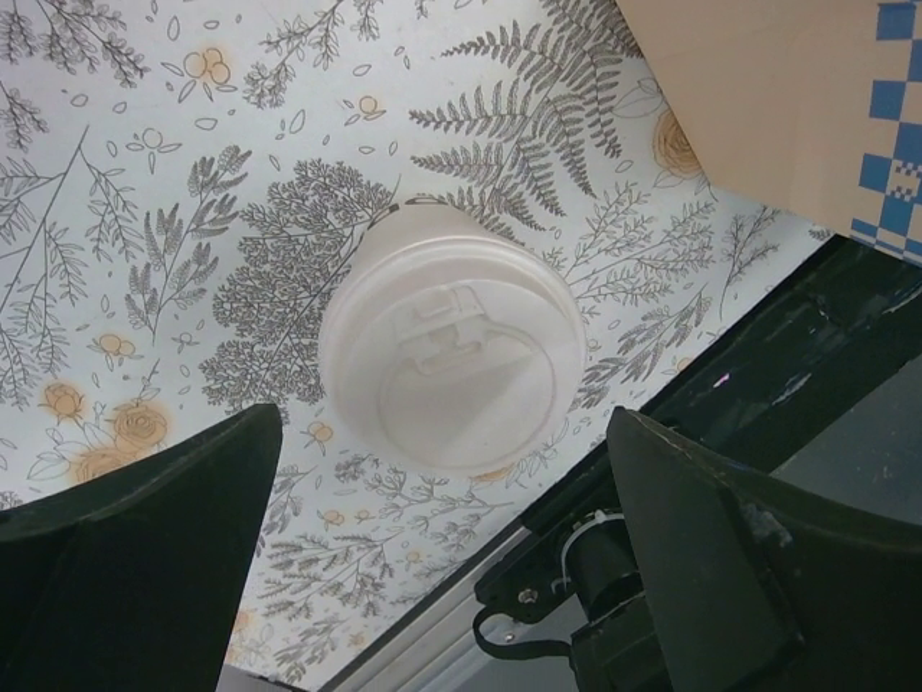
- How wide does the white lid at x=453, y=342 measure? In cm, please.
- around 8.7 centimetres
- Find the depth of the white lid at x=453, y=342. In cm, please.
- around 17.0 centimetres
